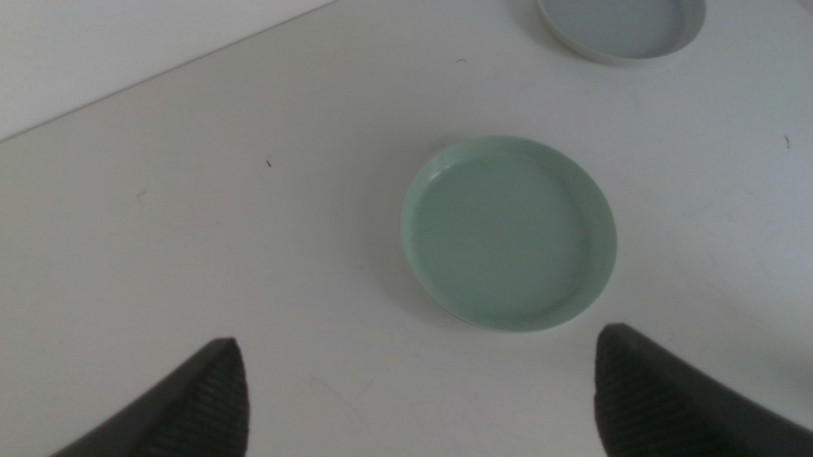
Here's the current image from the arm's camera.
How far forward is the green bowl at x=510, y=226, measured from the fingertips along where the gripper points? Reply in plain English.
391 mm from the fingertips.
State the lateral offset of the green bowl with respect to the gripper tips. Reply in plain English.
It comes to 92 mm right.
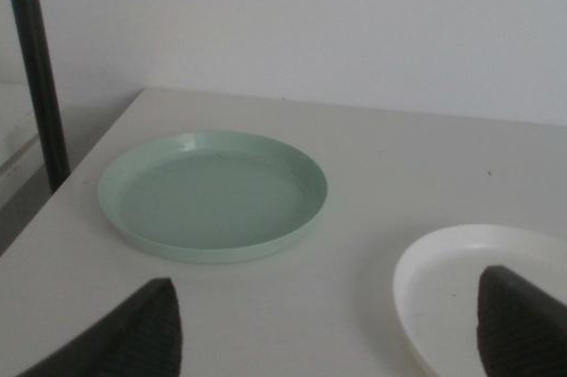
How far forward is the dark pole, measured from the fingertips along where the gripper points? Reply in plain English.
307 mm from the fingertips.
State the lateral offset of the green bowl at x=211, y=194 with respect to the gripper tips. Reply in plain English.
It comes to 96 mm left.
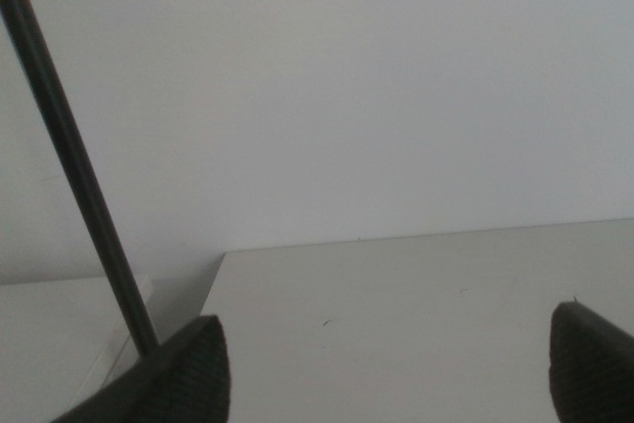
How far forward is the dark pole, measured from the fingertips along where the gripper points? Reply in plain English.
268 mm from the fingertips.
State the lateral offset of the dark pole with respect to the gripper tips. Reply in plain English.
It comes to 232 mm left.
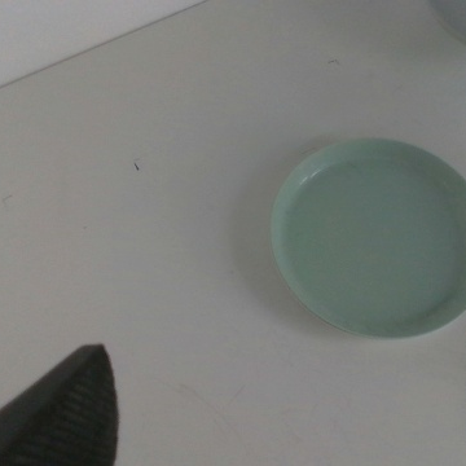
How far forward is the green bowl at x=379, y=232, measured from the fingertips along where the gripper points? Reply in plain English.
390 mm from the fingertips.
State the lateral offset of the green bowl with respect to the gripper tips. Reply in plain English.
It comes to 88 mm right.
